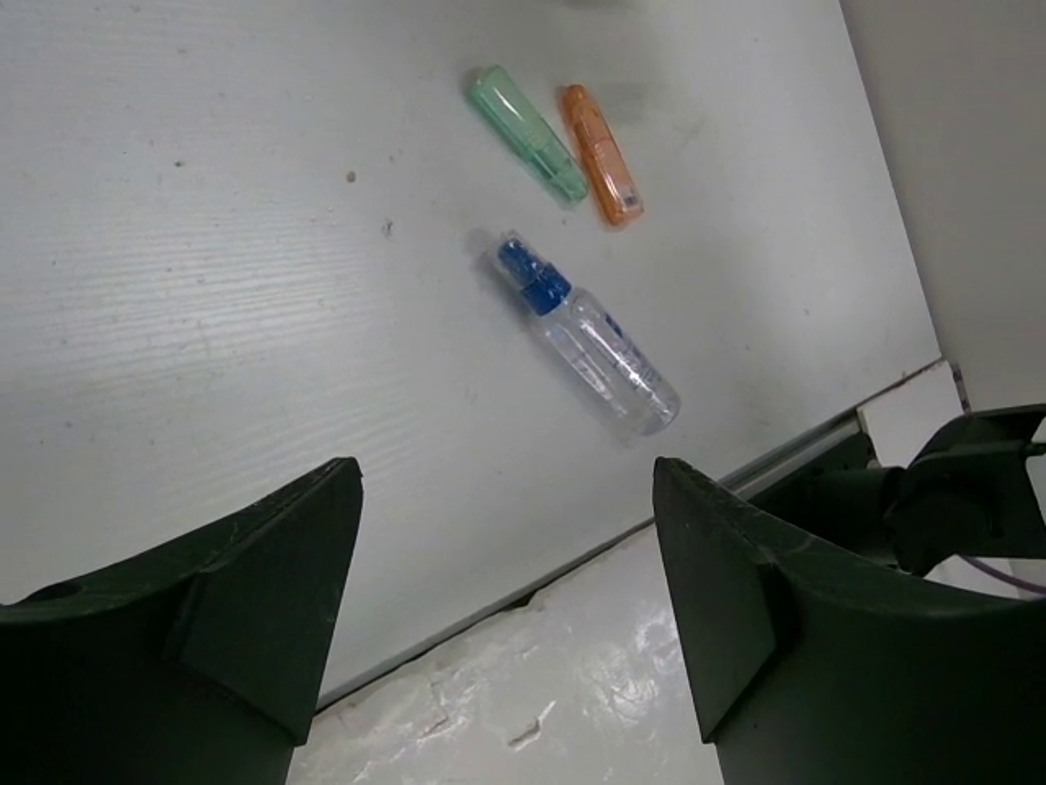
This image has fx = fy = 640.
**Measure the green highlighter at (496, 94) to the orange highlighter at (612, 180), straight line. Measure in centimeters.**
8.3

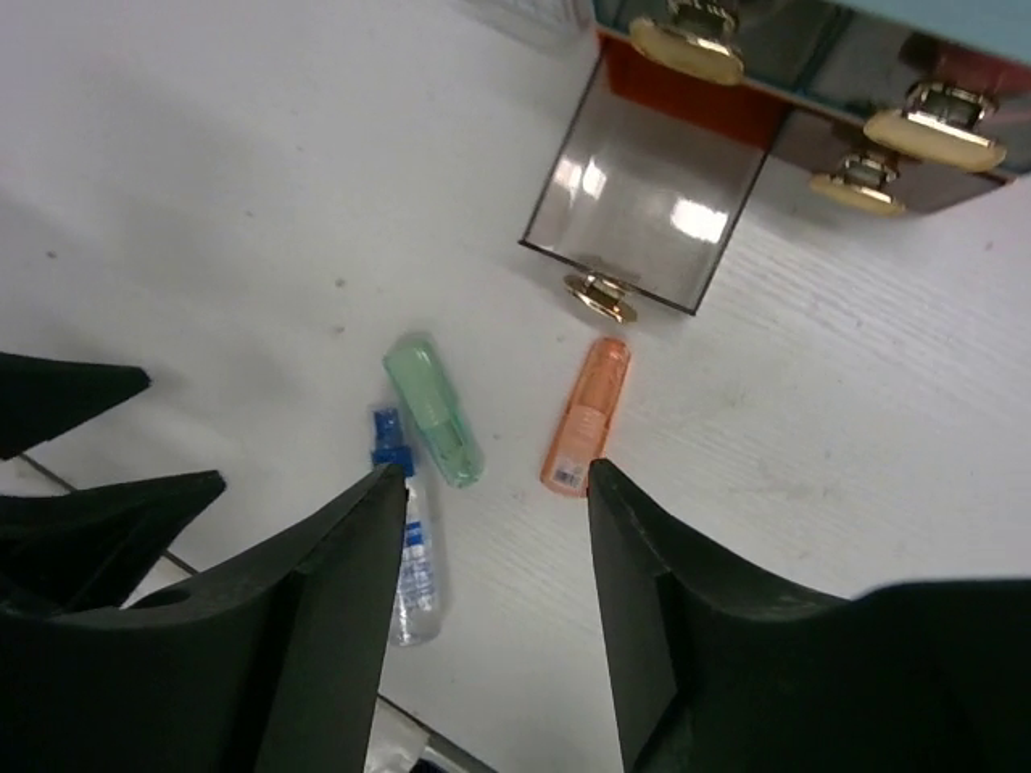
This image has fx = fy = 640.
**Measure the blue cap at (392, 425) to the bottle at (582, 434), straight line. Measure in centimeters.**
10.1

